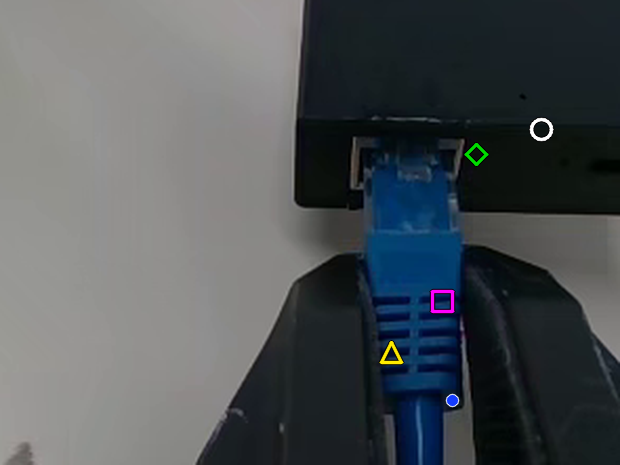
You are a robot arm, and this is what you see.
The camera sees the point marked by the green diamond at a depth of 103 millimetres.
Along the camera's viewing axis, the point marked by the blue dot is 89 millimetres out.
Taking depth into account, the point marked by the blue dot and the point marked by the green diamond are 32 millimetres apart.
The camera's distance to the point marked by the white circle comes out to 100 millimetres.
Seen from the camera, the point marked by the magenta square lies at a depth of 92 millimetres.
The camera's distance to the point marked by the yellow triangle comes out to 89 millimetres.
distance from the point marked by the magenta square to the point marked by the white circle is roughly 25 millimetres
